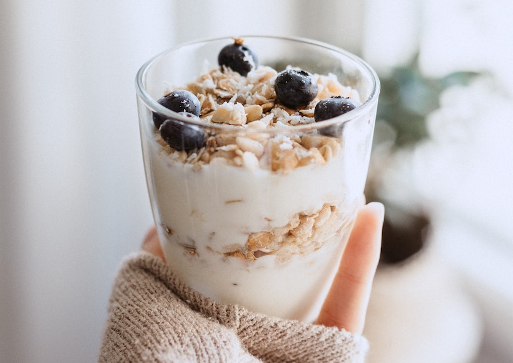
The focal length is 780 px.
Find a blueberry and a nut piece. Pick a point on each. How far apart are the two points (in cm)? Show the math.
Blueberry: pixel (177, 104), depth ≈ 26.9 cm
Nut piece: pixel (229, 114), depth ≈ 26.7 cm
Offset in the image plane ≈ 1.8 cm
Depth offset = 26.9 − 26.7 = 0.2 cm
Distance = √(offset in the image plane² + depth offset²) = √(1.8² + 0.2²) = 1.8 cm
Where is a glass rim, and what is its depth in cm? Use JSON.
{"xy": [268, 130], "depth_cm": 24.9}
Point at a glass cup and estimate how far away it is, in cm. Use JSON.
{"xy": [258, 181], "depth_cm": 25.4}
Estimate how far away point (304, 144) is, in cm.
25.5
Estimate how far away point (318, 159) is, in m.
0.254
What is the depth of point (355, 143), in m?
0.269
